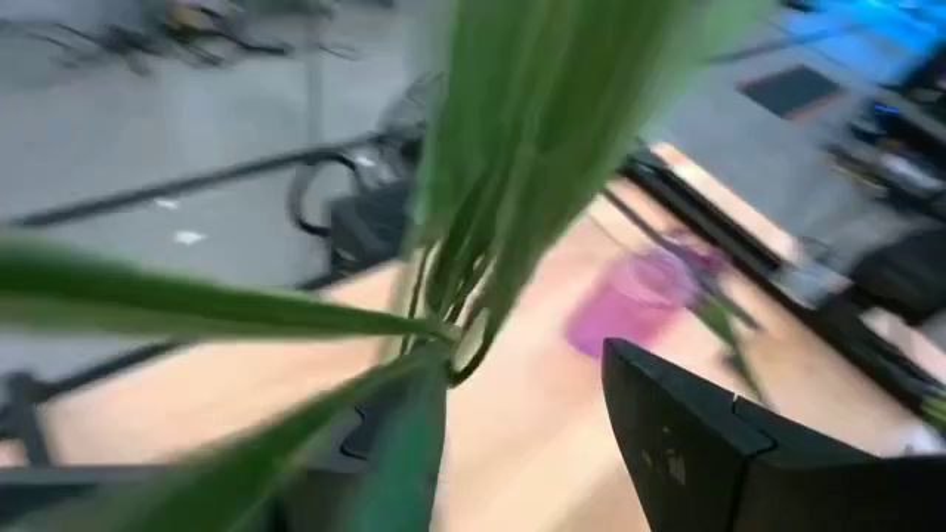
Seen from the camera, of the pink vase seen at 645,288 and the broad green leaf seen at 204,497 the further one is the pink vase.
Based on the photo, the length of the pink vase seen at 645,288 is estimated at 9.1 cm.
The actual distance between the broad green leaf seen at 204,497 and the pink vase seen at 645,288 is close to 30.2 cm.
